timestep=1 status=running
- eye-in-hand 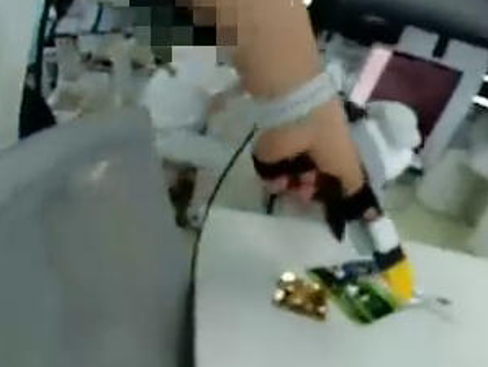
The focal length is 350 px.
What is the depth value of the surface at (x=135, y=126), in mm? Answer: About 315 mm
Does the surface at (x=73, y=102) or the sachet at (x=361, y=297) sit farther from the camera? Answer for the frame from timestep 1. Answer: The surface at (x=73, y=102)
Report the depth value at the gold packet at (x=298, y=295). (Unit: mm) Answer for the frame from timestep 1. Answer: About 378 mm
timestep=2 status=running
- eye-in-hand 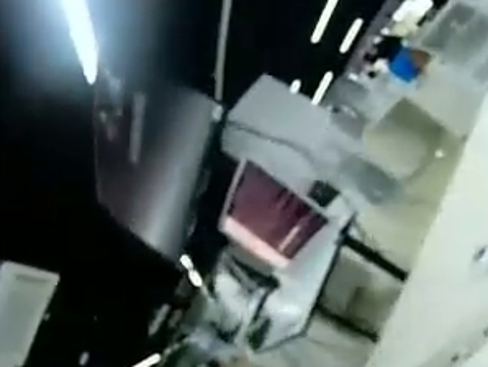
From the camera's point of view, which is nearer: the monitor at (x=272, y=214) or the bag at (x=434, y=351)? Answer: The bag
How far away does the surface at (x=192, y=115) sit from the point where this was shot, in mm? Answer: About 623 mm
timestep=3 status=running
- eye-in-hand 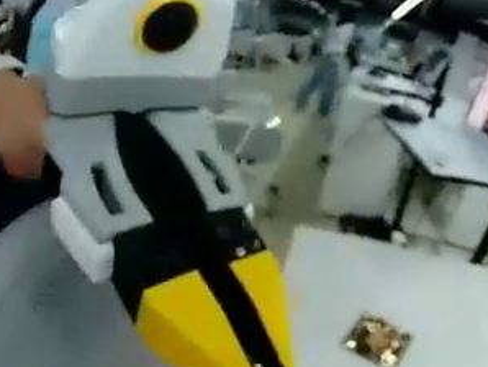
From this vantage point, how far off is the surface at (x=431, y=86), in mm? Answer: About 1280 mm
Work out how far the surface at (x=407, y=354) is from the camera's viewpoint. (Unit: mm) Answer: About 294 mm
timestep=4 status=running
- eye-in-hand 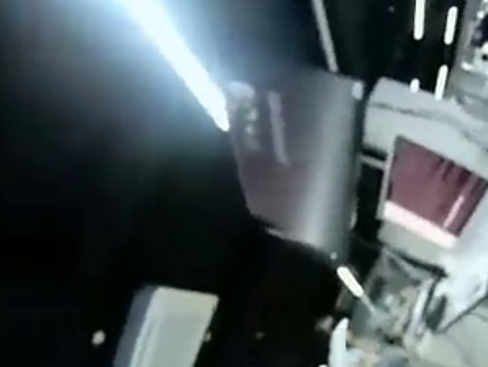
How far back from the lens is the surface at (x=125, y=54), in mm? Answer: About 2005 mm
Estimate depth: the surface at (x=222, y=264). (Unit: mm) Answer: About 3317 mm
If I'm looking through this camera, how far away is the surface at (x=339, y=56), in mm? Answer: About 3723 mm
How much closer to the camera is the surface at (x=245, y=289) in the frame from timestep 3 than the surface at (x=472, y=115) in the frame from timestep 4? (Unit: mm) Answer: 3276 mm
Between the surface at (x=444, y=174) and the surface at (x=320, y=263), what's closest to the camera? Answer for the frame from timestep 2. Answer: The surface at (x=320, y=263)
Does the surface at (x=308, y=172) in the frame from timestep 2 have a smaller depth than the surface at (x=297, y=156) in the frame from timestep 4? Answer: No
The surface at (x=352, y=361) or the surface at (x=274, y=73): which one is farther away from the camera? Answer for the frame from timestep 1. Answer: The surface at (x=352, y=361)
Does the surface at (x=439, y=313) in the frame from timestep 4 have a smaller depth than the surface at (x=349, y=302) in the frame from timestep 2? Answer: Yes
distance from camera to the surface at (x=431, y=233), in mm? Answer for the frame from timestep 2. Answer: About 549 mm
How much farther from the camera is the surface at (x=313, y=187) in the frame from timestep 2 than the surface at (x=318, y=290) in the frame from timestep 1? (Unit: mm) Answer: 4013 mm
